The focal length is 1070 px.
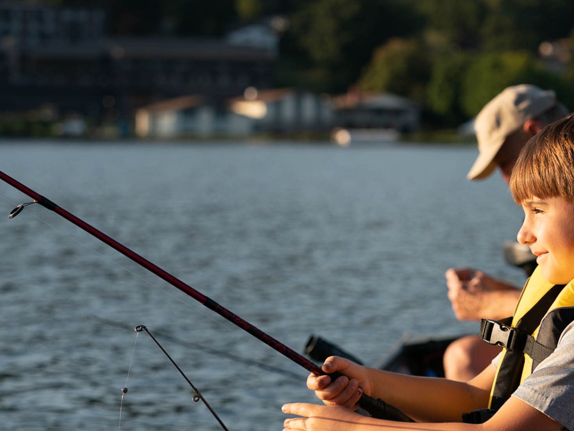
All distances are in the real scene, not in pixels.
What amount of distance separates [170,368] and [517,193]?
20.9 feet

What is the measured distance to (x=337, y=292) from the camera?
1275 centimetres

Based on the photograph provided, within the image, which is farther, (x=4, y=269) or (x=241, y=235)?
(x=241, y=235)

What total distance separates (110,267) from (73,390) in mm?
7225

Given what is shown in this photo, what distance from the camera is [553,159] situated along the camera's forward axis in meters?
2.22

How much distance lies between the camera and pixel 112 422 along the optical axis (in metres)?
6.80

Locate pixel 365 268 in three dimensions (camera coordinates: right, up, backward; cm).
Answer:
(111, -74, -1506)

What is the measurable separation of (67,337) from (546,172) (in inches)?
314

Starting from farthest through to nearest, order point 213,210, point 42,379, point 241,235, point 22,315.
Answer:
point 213,210
point 241,235
point 22,315
point 42,379

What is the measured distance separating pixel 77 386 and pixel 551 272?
5.94 metres

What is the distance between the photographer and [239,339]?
31.4ft

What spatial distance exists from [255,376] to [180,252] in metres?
8.86

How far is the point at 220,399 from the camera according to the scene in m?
7.36

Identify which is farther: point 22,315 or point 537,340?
point 22,315

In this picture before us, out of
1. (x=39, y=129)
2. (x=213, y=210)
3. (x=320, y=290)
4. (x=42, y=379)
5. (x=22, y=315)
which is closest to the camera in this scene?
(x=42, y=379)

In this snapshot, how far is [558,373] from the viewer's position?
80.8 inches

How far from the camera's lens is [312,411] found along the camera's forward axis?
7.76 feet

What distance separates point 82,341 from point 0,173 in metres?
6.79

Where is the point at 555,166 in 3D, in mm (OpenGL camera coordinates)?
(559, 102, -2211)

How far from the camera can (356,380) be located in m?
2.59

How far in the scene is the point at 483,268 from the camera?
15505 mm

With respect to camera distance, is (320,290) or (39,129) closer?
(320,290)

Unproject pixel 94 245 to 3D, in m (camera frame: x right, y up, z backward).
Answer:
(-2.92, -0.46, -16.61)
